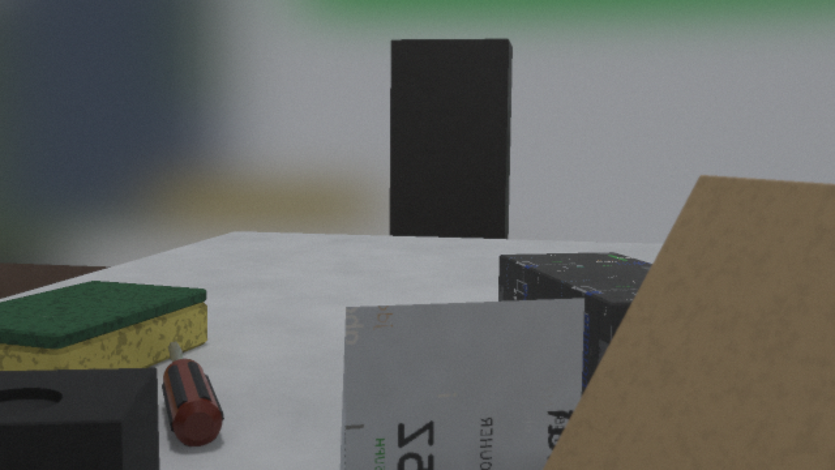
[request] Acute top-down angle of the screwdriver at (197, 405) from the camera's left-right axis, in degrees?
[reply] 70°
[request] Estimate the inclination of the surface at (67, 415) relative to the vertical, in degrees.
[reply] 89°
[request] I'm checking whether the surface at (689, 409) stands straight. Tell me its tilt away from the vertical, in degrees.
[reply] 31°
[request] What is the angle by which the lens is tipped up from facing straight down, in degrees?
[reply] 83°
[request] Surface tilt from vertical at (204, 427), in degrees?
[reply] 1°
